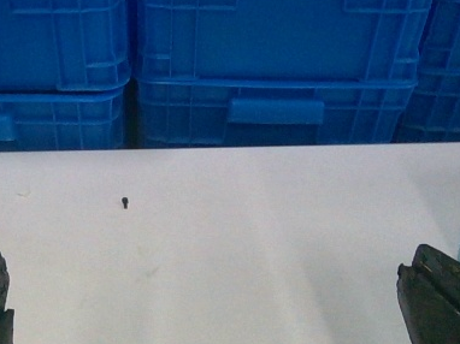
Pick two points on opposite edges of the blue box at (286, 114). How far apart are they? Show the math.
True size: about 29.2 cm
Edge pixels: (139, 114), (399, 114)
Size in pixels = 399 - 139 = 260 px
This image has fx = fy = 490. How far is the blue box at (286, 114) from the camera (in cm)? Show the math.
Depth = focal length * true size / size in pixels = 490 * 29.2 / 260 = 55.0 cm
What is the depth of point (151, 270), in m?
0.360
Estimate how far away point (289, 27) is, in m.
0.493
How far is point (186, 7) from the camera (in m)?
0.483
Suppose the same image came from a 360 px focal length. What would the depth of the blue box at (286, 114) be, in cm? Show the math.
Depth = focal length * true size / size in pixels = 360 * 29.2 / 260 = 40.4 cm
